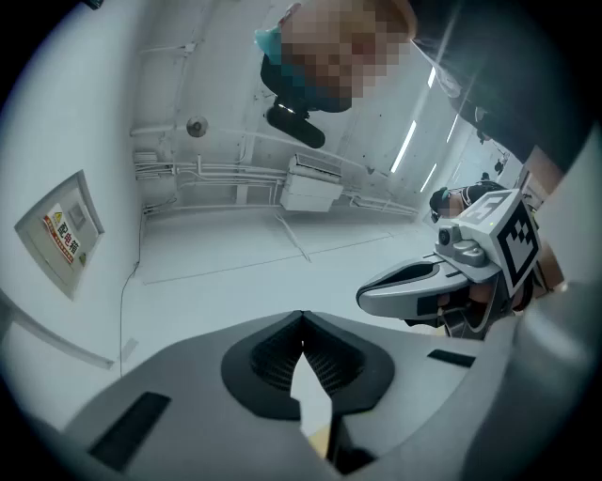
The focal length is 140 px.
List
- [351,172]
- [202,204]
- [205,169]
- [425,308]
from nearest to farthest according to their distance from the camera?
[425,308] → [205,169] → [202,204] → [351,172]

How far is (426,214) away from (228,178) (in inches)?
280.33

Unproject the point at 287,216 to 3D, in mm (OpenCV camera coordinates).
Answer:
(-212, -392, 2277)

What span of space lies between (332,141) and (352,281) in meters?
2.345

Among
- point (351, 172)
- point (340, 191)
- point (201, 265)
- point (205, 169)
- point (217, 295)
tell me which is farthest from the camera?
point (351, 172)

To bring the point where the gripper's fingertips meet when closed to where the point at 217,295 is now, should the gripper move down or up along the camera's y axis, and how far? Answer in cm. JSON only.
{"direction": "down", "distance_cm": 39.5}

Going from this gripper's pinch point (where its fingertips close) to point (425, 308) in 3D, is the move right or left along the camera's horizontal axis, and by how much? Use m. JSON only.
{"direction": "right", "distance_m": 0.090}

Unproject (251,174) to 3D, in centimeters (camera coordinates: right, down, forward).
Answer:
(-63.8, -87.0, 170.7)

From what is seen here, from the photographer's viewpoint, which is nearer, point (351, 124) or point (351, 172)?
point (351, 124)

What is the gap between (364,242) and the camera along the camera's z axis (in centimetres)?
239.5

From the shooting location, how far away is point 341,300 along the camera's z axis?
4.422 ft

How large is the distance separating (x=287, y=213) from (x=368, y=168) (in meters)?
1.702

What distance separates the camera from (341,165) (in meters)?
2.797

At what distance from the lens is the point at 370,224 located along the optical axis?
10.196 ft

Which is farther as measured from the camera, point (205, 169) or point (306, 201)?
point (306, 201)

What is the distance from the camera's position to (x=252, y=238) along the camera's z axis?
165.2 cm

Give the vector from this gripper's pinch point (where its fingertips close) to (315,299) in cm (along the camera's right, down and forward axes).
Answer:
(13.5, 50.1, 117.0)

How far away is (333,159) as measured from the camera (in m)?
2.490

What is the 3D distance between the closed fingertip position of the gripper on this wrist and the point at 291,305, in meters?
1.167

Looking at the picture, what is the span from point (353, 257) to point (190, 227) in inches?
85.05

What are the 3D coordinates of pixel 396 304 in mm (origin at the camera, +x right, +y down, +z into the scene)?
(80, 54, 100)

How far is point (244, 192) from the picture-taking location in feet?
6.207

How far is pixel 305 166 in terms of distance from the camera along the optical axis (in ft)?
5.805

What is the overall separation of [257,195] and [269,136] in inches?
36.26

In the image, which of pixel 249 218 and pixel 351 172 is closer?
pixel 249 218

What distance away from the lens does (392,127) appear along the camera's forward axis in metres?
2.445

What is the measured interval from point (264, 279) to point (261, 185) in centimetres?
132.4
